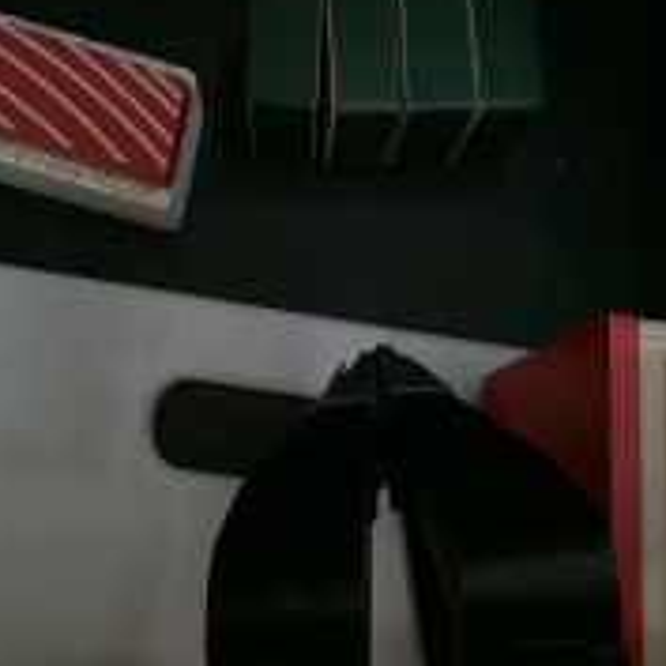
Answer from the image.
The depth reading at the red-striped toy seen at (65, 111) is 18.6 cm.
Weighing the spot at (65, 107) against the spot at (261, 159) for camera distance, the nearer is the spot at (65, 107).
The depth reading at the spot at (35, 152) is 19.4 cm.
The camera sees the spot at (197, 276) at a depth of 21.3 cm.
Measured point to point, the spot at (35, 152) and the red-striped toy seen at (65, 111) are 1.8 cm apart.
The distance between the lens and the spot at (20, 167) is 19.7 cm.
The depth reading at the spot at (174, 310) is 21.0 cm.
